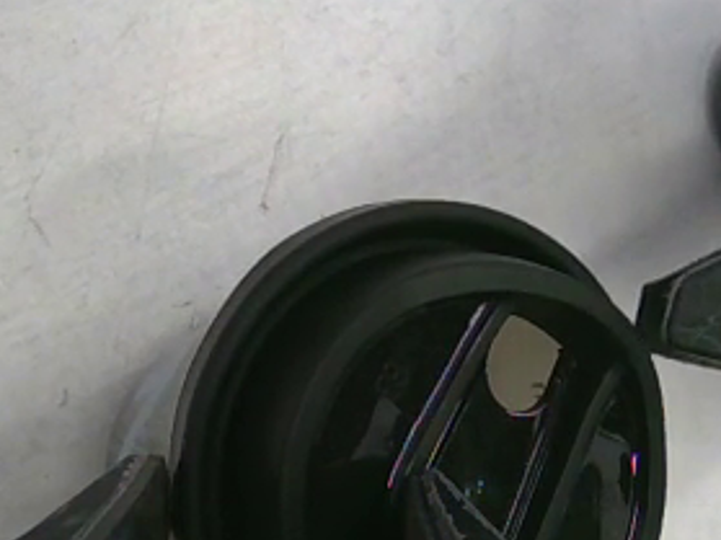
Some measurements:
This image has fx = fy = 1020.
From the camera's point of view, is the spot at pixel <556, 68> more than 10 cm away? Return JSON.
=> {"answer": true}
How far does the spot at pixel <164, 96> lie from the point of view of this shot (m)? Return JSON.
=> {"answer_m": 0.252}
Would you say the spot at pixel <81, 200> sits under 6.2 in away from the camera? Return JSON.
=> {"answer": false}
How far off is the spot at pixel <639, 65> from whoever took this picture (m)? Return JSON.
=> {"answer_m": 0.333}
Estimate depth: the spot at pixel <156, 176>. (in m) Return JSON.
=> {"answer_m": 0.248}
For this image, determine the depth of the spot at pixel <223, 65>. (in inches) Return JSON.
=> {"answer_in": 10.3}
